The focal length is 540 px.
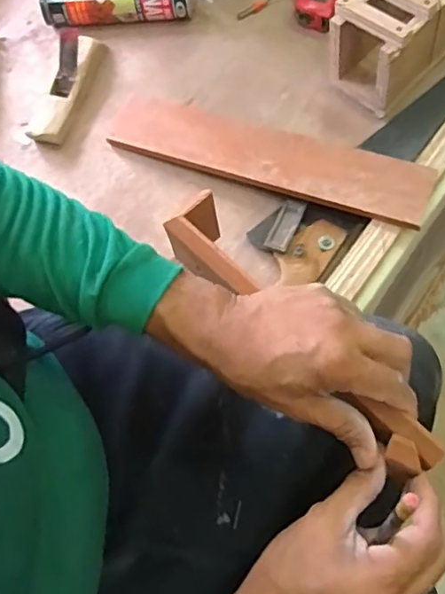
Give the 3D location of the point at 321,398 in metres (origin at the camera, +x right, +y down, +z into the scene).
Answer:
(0.071, 0.069, 0.388)

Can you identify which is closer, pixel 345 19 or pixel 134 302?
pixel 134 302

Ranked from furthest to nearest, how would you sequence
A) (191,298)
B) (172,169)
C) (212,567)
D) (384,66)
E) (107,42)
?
(107,42) → (172,169) → (384,66) → (212,567) → (191,298)

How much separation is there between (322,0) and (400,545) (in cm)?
70.8

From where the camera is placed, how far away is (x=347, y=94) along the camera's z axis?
2.343 feet

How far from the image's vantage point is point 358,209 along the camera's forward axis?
62.5 cm

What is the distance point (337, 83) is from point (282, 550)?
0.586 meters

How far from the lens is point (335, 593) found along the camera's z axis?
1.154 ft

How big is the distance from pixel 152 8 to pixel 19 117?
24.6 centimetres

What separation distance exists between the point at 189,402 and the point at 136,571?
12.4 centimetres

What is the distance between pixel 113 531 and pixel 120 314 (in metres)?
0.177

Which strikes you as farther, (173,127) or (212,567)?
(173,127)

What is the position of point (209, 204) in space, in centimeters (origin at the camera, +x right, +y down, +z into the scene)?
(-1.0, -8.6, 49.1)

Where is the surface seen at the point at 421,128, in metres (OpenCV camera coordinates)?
(0.280, -0.238, 0.713)

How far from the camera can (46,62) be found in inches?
30.70

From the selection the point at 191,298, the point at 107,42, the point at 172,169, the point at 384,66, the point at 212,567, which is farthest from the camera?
the point at 107,42

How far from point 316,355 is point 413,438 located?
0.318ft

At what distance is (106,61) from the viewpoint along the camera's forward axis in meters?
0.778

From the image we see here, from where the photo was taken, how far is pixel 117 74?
30.43 inches

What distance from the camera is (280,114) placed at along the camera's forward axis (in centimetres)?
73.2

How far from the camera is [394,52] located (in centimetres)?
59.6

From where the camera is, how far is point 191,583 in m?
0.436

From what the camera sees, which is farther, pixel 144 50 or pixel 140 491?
pixel 144 50
